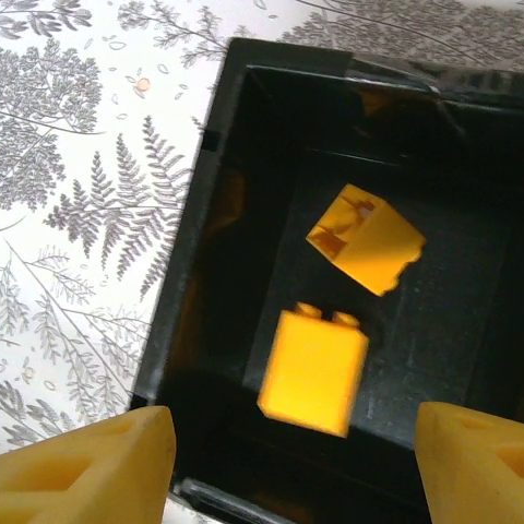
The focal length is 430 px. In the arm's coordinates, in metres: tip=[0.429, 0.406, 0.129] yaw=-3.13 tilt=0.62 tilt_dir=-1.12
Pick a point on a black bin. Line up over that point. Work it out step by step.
Black bin: pixel (204, 284)
Going straight down, the gripper lands at: (346, 377)
Offset right in the picture ≈ -0.043 m
Offset up in the picture ≈ 0.034 m
Picture right, in the arm's axes = (cos(yaw), sin(yaw)) = (cos(-3.13), sin(-3.13)) = (-1.000, -0.012)
Picture up, in the arm's axes = (-sin(yaw), cos(yaw)) = (0.012, -1.000)
Move = offset right · picture right + offset up · picture up = -0.043 · (-1.000, -0.012) + 0.034 · (0.012, -1.000) = (0.043, -0.033) m
Goal = tip + move = (0.429, 0.406) + (0.043, -0.033) = (0.472, 0.373) m
Distance to move = √(0.043² + (-0.033)²) = 0.054 m
Lined up already (within 0.02 m)? 0.054 ≥ 0.02, so no
